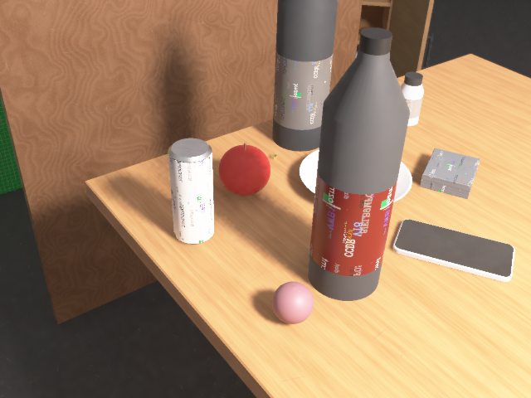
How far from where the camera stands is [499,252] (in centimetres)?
79.7

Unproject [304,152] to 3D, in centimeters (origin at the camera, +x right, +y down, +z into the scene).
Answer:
(6.4, -7.5, 99.9)

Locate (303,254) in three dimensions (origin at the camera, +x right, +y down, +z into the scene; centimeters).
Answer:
(4.9, 7.1, 79.6)

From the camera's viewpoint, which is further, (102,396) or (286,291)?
(102,396)

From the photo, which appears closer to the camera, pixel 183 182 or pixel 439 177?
pixel 183 182

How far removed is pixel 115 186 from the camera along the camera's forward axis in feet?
2.979

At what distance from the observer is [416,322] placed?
2.316 feet

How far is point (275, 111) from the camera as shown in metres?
0.989

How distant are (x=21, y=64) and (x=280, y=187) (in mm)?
571

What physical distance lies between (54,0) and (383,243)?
0.779 meters

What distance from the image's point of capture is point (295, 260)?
786mm

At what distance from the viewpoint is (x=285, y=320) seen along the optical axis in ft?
2.228

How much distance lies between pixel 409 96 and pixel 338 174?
472 millimetres

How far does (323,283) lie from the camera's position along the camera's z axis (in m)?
0.727

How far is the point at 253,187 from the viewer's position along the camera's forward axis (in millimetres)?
866

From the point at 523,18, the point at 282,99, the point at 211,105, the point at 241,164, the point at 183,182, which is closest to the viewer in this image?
the point at 183,182

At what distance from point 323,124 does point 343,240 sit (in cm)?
13.2
